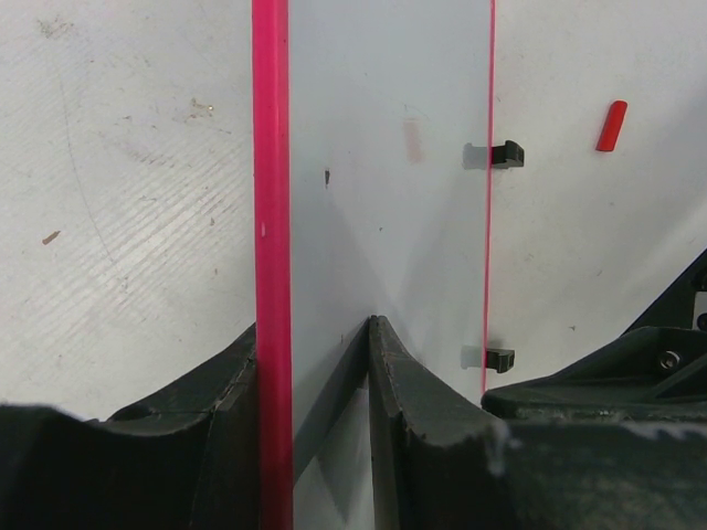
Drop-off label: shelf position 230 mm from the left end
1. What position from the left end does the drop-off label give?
230 mm
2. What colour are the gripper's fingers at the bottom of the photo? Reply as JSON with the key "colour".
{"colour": "black"}
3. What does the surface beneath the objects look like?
It is a whitish surface with scratches, specks and stains.
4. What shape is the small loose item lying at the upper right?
A short, narrow cylinder
5. How much distance separates the camera from the loose red marker cap located at (611, 125)?
roughly 38.4 cm
